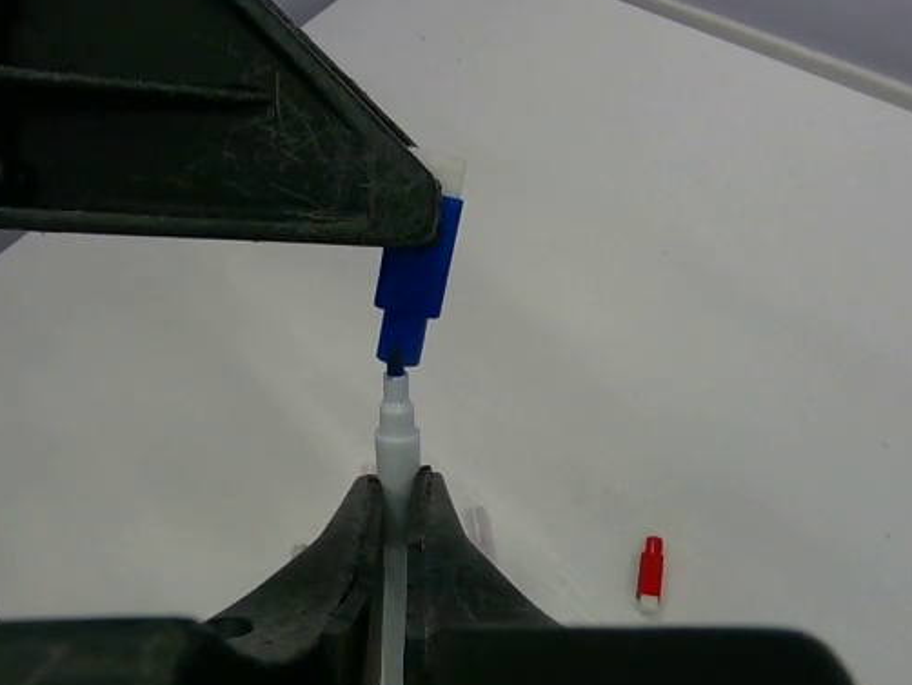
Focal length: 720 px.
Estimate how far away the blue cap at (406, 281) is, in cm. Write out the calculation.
True span ≈ 1.2 cm
Opposite edges: (380, 276), (444, 290)
Span in the image = √((444 - 380)² + (290 - 276)²) = 66 px
Depth = focal length · true span / span in the image = 720 · 1.2 / 66 = 13.1 cm
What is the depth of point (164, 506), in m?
0.474
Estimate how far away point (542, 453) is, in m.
0.437
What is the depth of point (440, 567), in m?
0.094
